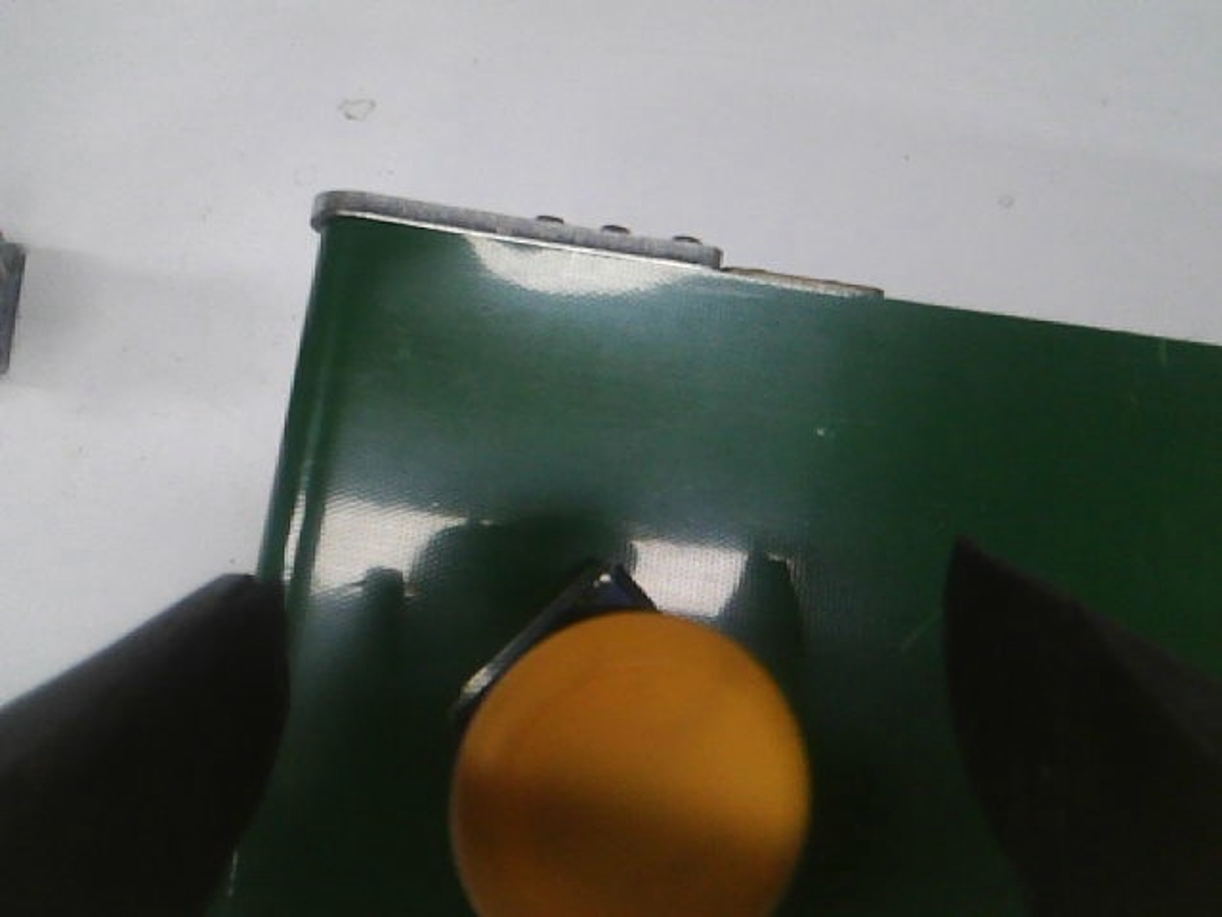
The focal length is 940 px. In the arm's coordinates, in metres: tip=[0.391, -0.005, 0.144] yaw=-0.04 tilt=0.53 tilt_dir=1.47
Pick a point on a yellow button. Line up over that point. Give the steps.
Yellow button: at (634, 774)
Where the gripper would land: (609, 687)
Error right in the picture ≈ 0.001 m
Error up in the picture ≈ -0.008 m
Picture right, in the arm's axes = (cos(yaw), sin(yaw)) = (cos(-0.04), sin(-0.04)) = (0.999, -0.040)
Picture up, in the arm's axes = (-sin(yaw), cos(yaw)) = (0.040, 0.999)
Move = error right · picture right + error up · picture up = 0.001 · (0.999, -0.040) + (-0.008) · (0.040, 0.999) = (0.001, -0.008) m
Target = tip + move = (0.391, -0.005) + (0.001, -0.008) = (0.392, -0.013) m
Distance to move = √(0.001² + (-0.008)²) = 0.008 m
Already lined up (within 0.02 m)? 0.008 < 0.02, so yes
